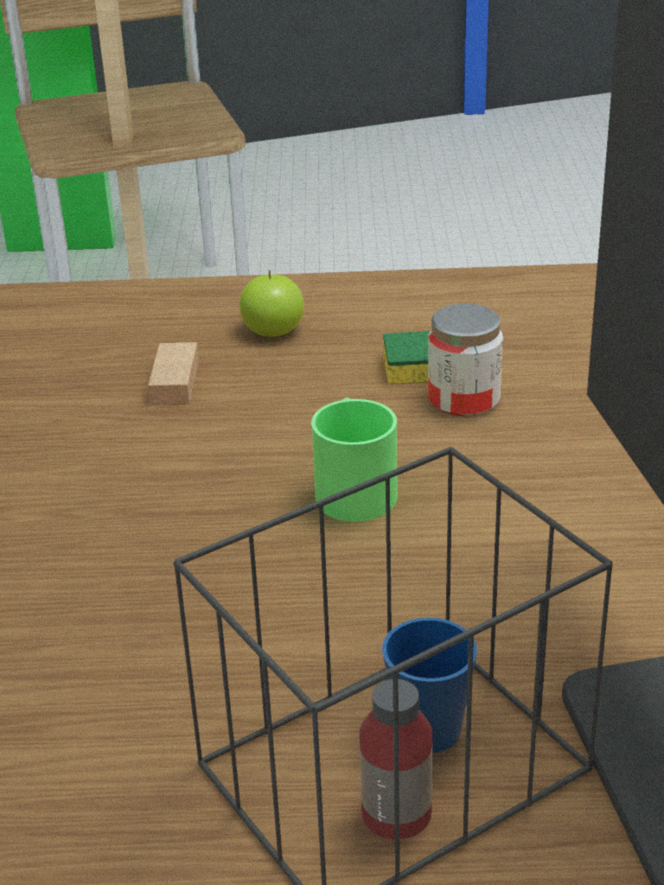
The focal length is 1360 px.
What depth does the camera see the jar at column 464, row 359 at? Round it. approx. 1.3 m
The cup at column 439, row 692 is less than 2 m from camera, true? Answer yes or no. yes
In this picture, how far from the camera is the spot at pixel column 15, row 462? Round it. approx. 1.3 m
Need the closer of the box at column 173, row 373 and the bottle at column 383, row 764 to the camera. the bottle
